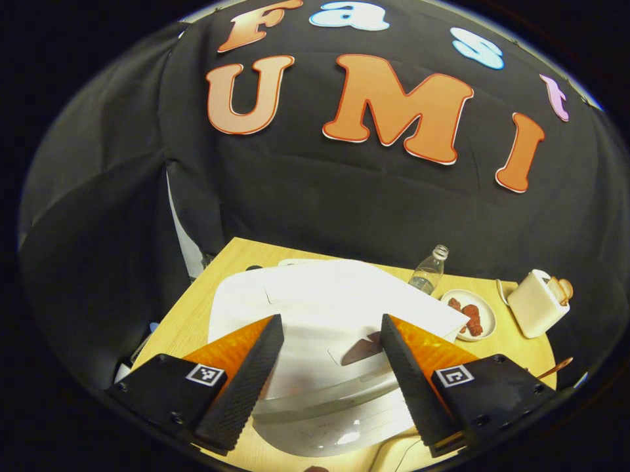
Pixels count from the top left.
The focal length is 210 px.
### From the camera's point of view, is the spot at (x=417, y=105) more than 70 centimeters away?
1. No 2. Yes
1

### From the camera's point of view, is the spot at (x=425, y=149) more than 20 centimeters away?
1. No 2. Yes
2

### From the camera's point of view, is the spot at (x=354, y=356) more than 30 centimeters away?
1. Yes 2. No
2

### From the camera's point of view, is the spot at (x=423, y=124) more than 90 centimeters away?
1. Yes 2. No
2

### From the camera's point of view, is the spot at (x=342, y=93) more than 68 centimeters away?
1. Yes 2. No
2

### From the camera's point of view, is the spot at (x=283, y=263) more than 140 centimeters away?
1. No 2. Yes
1

